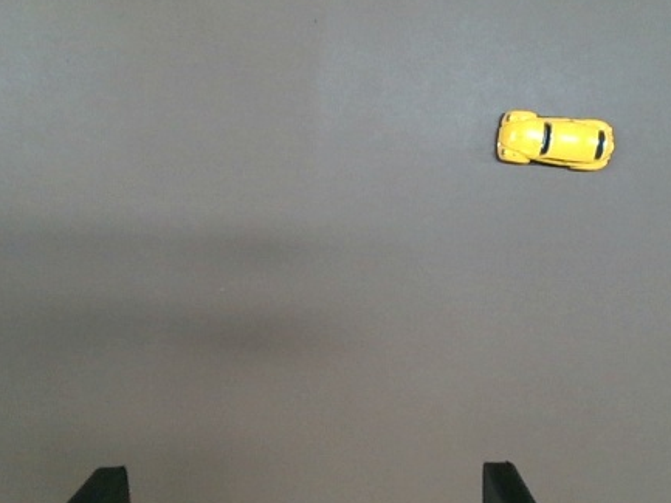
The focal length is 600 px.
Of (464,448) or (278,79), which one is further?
(464,448)

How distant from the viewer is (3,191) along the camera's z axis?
0.612 m

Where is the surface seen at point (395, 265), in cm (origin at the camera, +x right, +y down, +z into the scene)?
(6.0, 1.4, 59.5)

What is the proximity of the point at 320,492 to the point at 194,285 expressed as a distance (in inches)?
10.17

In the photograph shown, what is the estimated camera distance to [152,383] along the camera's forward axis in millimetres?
632

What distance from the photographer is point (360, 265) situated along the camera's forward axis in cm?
59.7

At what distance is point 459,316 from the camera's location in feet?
1.963

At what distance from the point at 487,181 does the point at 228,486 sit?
42.0cm

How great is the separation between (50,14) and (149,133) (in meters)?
0.147

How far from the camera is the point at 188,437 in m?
0.640

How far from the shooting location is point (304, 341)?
614 mm

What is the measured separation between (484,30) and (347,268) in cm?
26.0

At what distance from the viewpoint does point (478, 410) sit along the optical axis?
61.2 centimetres

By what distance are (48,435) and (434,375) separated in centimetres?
42.1

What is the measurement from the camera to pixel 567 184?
1.876ft

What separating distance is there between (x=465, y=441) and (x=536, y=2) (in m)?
0.436

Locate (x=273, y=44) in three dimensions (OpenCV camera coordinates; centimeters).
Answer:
(-5.9, -19.7, 57.0)

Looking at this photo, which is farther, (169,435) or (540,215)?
(169,435)

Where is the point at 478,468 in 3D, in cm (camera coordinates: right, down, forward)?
(14.9, 22.6, 62.0)

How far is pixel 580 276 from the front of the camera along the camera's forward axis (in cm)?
58.4

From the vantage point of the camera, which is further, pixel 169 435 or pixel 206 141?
pixel 169 435
